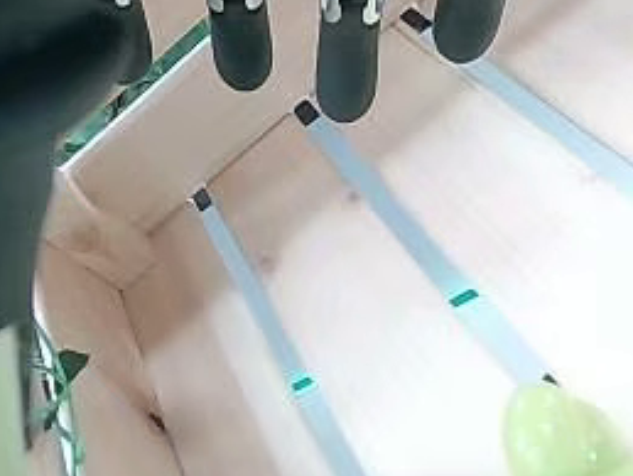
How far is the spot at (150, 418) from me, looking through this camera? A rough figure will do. 33 cm.
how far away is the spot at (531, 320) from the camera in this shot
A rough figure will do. 26 cm.
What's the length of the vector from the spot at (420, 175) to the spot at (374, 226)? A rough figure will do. 3 cm.
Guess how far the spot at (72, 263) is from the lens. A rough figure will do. 37 cm.
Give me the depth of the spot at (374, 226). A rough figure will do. 33 cm.
